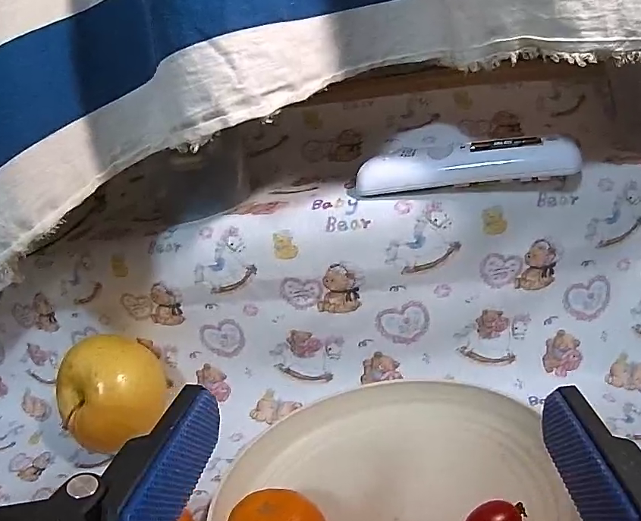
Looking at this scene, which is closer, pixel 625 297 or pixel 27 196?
pixel 27 196

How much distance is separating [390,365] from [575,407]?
0.24 meters

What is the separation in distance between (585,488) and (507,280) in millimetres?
227

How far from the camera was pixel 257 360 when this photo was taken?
0.34 metres

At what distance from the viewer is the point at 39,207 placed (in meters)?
0.23

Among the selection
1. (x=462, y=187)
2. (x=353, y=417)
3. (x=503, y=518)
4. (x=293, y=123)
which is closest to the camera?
(x=503, y=518)

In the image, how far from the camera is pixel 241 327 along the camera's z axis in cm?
33.3

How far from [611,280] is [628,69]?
0.15 metres

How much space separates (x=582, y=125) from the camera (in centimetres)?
33.4

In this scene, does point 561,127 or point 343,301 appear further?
point 561,127

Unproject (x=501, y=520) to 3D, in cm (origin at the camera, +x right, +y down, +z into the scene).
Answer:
(8.1, 12.3, 18.1)

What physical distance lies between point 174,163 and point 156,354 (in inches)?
5.97

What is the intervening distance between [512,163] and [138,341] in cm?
30.6

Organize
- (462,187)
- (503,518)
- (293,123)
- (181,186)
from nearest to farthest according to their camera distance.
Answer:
(503,518), (462,187), (181,186), (293,123)

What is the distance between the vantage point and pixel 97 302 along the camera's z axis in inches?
13.56

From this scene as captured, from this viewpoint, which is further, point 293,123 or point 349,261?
point 293,123

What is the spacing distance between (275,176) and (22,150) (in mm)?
213

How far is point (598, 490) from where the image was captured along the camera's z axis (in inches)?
2.76

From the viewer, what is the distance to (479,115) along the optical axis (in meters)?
0.37

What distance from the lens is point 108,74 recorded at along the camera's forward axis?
0.25 m

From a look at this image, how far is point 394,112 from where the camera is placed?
385mm

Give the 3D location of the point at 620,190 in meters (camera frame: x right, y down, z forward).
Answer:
(0.191, -0.046, 0.252)

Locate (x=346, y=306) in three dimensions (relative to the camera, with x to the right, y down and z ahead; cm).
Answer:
(1.7, 3.1, 31.3)
